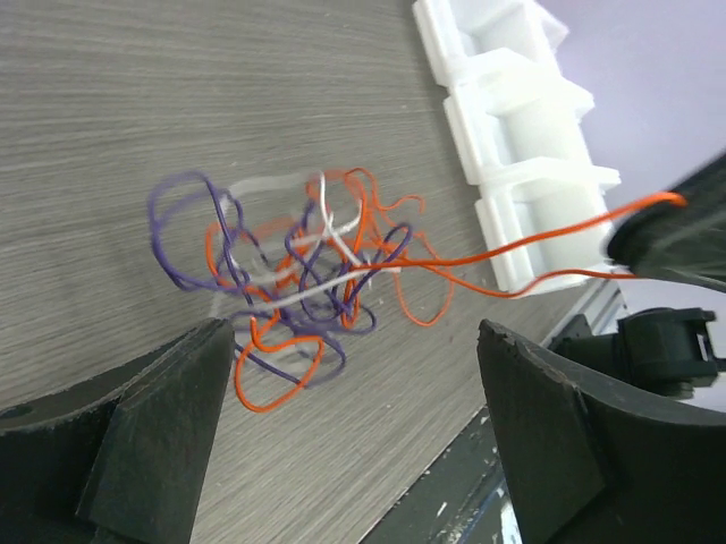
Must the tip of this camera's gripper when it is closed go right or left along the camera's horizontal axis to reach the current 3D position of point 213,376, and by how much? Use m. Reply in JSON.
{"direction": "left", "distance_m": 0.040}

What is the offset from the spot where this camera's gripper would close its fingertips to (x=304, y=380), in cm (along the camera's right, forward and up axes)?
(-3.3, 12.2, -4.6)

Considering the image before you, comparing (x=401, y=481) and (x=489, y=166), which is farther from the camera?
(x=489, y=166)

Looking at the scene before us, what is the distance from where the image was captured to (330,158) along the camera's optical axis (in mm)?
344

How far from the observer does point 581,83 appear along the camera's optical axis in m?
0.699

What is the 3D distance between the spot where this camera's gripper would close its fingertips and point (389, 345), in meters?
0.192

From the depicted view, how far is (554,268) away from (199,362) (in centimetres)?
53.5

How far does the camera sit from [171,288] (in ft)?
0.770

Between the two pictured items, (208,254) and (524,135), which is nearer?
(208,254)

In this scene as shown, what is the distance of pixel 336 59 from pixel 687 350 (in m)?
0.416

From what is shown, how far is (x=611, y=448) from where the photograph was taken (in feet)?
0.231

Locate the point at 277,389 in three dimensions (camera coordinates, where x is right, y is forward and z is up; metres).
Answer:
(-0.051, 0.262, -0.068)

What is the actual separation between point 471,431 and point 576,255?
0.288 metres

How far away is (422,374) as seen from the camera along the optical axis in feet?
1.160

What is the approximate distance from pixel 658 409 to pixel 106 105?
27.1 centimetres

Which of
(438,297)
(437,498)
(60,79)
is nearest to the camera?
(60,79)

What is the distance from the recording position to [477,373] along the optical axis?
0.406 m

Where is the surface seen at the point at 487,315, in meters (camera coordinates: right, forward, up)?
(0.122, 0.442, -0.041)

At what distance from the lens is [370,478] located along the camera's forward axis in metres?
0.292

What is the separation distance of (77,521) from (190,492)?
4.5 cm

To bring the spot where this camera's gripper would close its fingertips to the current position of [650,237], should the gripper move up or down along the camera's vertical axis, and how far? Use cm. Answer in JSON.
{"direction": "up", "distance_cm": 2.8}

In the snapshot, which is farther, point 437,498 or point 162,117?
point 437,498

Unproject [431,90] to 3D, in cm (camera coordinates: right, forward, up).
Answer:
(7.3, 48.2, 20.0)

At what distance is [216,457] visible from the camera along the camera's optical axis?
0.227 m

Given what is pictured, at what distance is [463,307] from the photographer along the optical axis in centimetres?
41.7

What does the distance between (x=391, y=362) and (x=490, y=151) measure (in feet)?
0.800

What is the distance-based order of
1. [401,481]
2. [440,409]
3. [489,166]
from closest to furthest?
[401,481], [440,409], [489,166]
